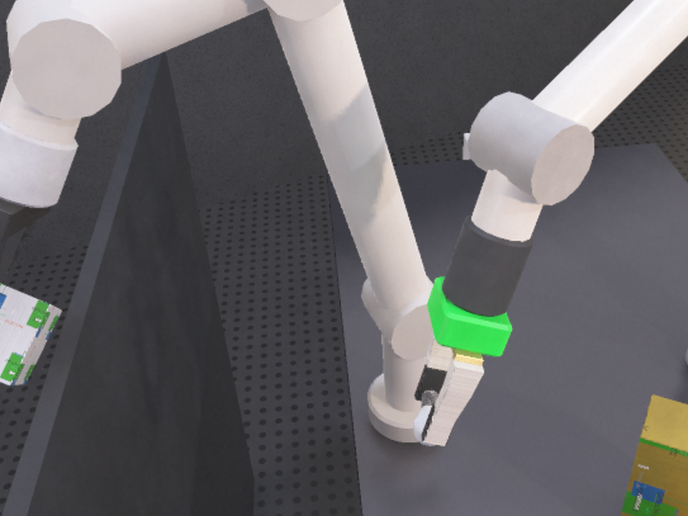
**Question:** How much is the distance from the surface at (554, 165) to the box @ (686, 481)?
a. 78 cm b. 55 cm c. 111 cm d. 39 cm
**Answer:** d. 39 cm

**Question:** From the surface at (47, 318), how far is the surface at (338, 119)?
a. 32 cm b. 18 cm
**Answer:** a. 32 cm

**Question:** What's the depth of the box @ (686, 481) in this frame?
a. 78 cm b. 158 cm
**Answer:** a. 78 cm

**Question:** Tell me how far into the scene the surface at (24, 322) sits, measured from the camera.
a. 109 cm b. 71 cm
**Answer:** b. 71 cm

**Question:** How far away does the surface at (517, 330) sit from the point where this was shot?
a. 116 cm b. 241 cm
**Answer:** a. 116 cm

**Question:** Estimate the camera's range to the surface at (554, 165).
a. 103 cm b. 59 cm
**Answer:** b. 59 cm

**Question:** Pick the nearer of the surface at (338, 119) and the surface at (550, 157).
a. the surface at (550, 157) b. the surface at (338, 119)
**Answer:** a. the surface at (550, 157)

